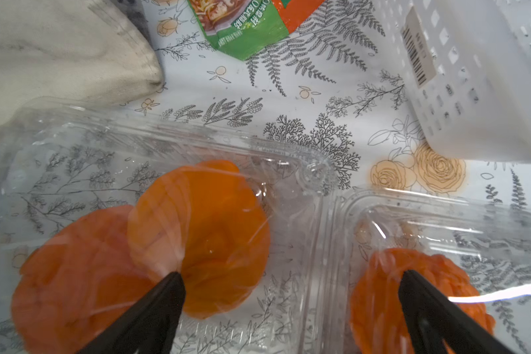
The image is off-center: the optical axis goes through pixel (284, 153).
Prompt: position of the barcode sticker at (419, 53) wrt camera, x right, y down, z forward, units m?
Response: (0.078, -0.057, 0.135)

